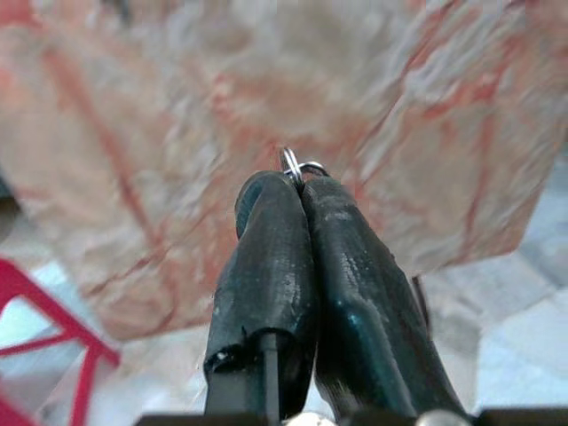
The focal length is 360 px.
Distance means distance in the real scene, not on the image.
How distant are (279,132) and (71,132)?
0.876ft

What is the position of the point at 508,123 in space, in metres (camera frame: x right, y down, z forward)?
(0.374, -0.134, 0.571)

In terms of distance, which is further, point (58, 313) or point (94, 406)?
point (94, 406)

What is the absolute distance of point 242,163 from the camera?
0.513 meters

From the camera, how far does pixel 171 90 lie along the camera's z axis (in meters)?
0.439

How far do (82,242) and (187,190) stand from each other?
0.608ft

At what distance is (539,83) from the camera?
54.1 centimetres

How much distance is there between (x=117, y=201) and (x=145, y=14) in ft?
0.830

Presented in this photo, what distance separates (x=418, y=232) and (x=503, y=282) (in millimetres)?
520

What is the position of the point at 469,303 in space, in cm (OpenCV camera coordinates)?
(51.7, 26.8, 95.0)

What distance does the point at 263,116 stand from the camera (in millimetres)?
480

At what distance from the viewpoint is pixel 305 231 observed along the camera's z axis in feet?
0.218

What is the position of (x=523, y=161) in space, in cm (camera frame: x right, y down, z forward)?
(43.6, -7.8, 62.5)

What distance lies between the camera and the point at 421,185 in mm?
604

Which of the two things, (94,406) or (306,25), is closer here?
(306,25)

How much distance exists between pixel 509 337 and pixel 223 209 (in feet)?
2.645

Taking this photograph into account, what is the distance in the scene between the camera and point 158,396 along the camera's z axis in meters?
0.842

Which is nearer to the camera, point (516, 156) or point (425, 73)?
point (425, 73)

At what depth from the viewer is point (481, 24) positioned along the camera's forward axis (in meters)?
0.470

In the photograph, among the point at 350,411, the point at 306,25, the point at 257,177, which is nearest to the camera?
the point at 350,411

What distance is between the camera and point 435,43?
47.2 centimetres

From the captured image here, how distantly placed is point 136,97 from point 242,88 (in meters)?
0.132

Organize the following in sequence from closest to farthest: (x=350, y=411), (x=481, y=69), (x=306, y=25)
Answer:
(x=350, y=411)
(x=306, y=25)
(x=481, y=69)
